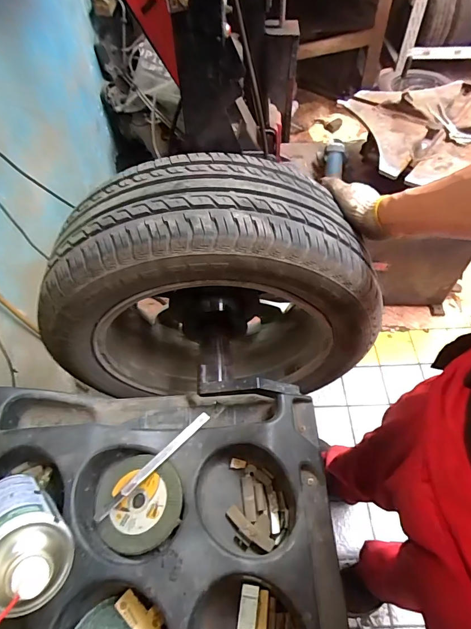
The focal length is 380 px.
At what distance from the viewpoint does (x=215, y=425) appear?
0.508 m

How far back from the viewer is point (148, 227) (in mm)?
486

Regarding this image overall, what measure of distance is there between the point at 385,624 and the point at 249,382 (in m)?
1.021

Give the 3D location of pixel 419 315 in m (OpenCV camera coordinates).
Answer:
(0.777, 0.002, 1.603)

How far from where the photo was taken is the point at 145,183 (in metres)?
0.534

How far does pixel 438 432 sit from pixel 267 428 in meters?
0.182

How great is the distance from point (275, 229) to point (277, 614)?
0.428m

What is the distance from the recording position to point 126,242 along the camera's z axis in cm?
48.9

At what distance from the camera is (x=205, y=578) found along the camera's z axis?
0.363 meters

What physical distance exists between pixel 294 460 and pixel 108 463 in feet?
0.706

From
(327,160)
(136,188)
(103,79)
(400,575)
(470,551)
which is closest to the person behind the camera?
(470,551)

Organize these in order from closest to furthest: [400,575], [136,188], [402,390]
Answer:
1. [136,188]
2. [400,575]
3. [402,390]

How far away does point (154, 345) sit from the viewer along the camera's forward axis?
868 mm

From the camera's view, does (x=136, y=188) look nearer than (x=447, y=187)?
No

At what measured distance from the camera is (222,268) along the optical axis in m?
0.498

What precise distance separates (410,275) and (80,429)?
1340 millimetres

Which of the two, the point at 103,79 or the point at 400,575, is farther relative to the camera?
the point at 103,79

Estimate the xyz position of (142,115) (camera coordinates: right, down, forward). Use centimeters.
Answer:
(-47.8, -101.7, 192.3)

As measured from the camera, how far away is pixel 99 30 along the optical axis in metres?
1.955

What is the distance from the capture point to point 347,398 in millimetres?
1421

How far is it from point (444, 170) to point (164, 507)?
3.570 feet

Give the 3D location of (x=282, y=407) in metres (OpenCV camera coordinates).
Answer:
(0.059, 0.115, 0.478)

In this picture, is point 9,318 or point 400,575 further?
point 9,318
